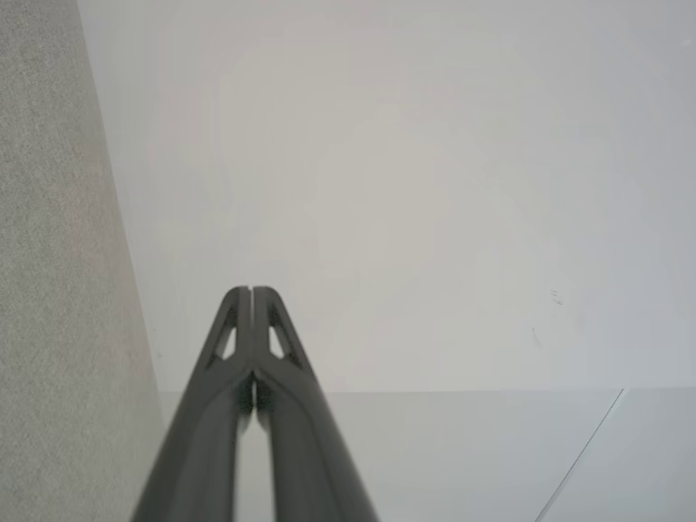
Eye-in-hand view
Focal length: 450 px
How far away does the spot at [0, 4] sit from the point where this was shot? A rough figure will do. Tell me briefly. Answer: Approximately 16 cm.
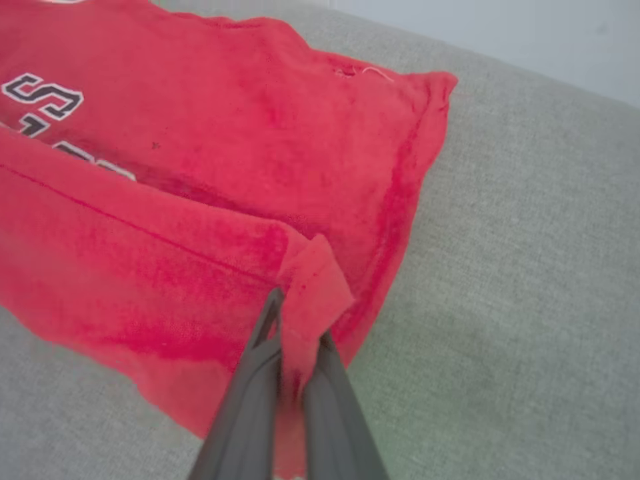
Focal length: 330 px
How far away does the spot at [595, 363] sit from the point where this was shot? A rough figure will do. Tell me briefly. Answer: Approximately 17 cm.
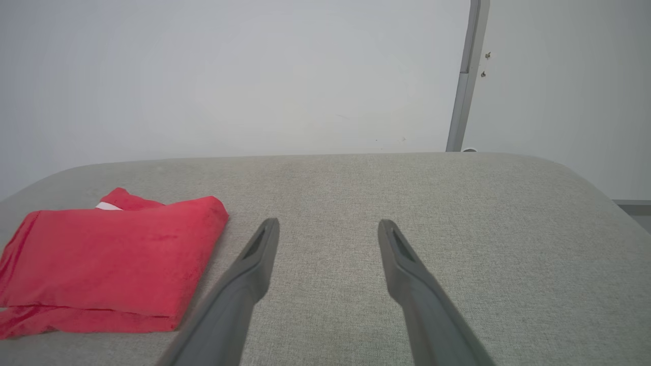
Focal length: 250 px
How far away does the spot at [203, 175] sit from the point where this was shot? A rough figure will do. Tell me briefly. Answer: Approximately 41 cm.
